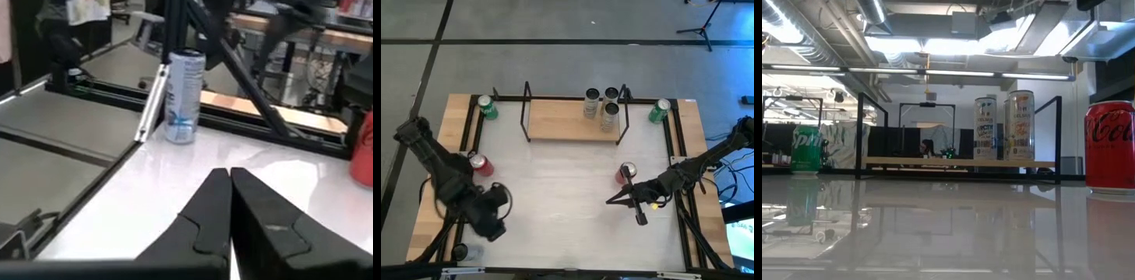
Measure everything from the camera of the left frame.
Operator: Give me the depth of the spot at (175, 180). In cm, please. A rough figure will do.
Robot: Maybe 54 cm.
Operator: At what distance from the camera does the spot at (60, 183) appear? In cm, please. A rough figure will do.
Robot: 189 cm or so.
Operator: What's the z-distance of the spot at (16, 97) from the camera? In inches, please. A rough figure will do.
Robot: Maybe 111 in.
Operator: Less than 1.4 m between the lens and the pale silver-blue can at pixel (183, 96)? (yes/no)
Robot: Yes.
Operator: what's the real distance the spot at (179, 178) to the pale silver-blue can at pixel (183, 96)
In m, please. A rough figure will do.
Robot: approx 0.14 m
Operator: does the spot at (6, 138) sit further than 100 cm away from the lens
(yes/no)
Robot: Yes.
